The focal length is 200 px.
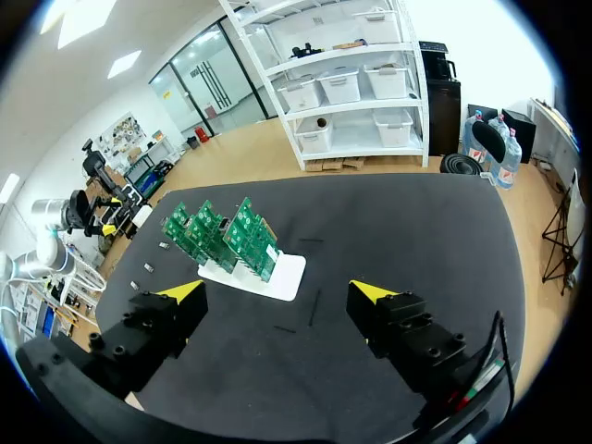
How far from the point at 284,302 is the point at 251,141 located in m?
2.887

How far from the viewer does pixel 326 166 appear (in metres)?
1.670

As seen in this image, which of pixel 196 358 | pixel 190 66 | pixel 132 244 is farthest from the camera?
pixel 190 66

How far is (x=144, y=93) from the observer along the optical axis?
3.018m

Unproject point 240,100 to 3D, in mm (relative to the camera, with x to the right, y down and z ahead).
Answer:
(-818, -2186, 3191)

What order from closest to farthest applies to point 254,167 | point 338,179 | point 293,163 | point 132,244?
point 338,179, point 132,244, point 293,163, point 254,167

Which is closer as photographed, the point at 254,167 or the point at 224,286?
the point at 224,286

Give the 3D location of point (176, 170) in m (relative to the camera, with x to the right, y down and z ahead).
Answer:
(-2.159, -0.901, 3.458)

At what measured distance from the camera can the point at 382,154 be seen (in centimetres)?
135.0

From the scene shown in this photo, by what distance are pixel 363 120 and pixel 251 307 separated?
190.7 centimetres

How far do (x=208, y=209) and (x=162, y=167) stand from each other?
419.2 centimetres

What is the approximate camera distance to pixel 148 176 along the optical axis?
3.127m

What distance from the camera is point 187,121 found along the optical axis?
3.872 metres

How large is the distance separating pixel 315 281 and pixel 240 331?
146mm

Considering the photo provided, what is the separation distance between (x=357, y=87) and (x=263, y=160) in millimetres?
1409

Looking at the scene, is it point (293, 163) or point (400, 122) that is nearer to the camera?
point (400, 122)

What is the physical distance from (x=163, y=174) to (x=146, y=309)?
428.0cm

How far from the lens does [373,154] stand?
4.552 ft

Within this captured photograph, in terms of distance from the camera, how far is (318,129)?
143.4 centimetres

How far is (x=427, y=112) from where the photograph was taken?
93.5 centimetres

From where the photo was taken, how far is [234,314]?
0.293m

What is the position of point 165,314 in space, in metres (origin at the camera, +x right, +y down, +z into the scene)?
(-0.046, 0.039, 0.059)

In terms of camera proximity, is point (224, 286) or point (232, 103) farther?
point (232, 103)
